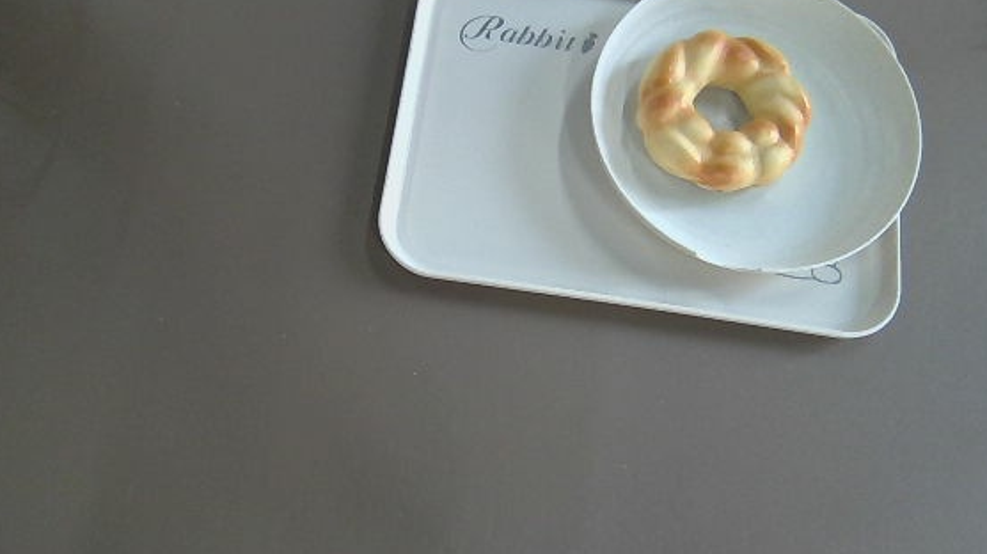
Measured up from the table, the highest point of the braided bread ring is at 1.3 inches.
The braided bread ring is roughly 3.9 inches across.
